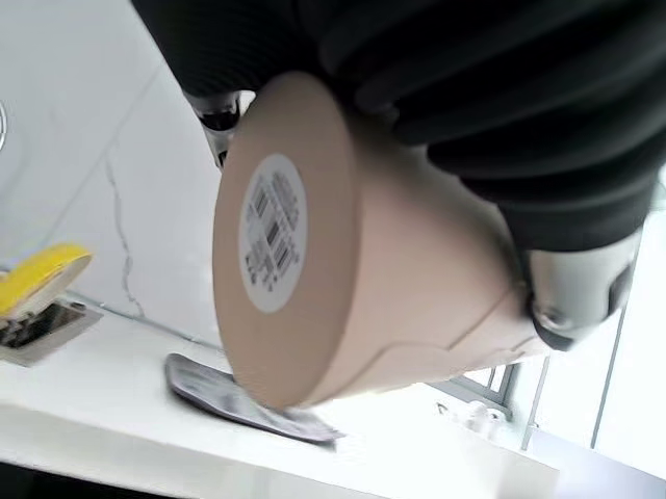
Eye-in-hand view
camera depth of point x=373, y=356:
7 cm.
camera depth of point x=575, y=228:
7 cm.
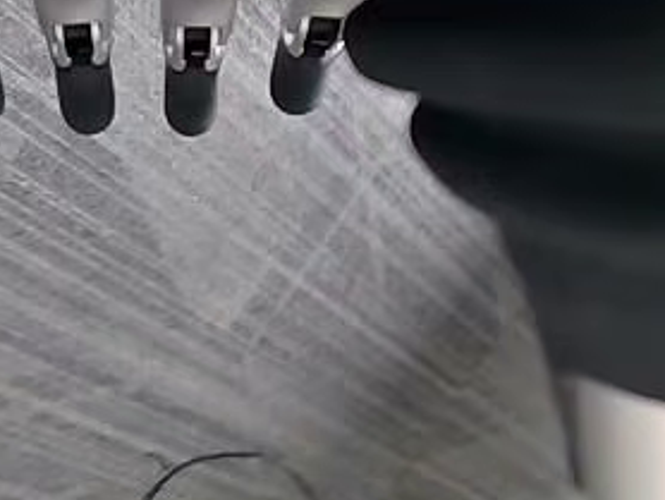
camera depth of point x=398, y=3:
7 cm.
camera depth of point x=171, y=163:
84 cm.
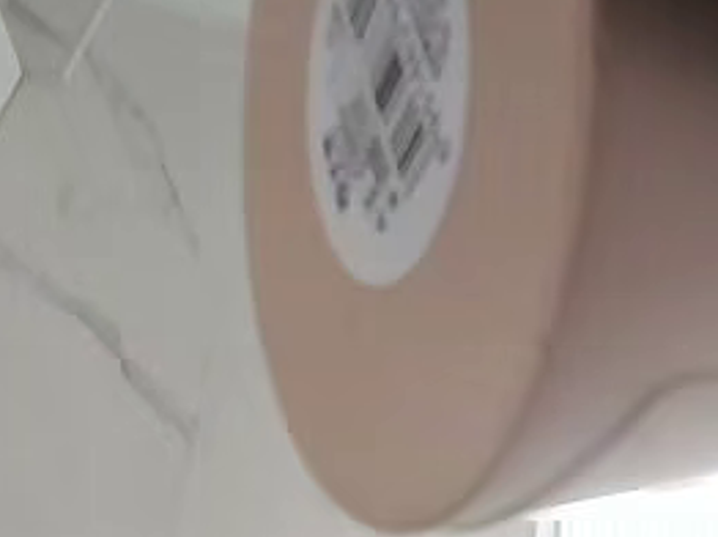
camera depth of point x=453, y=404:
8 cm.
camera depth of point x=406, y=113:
8 cm.
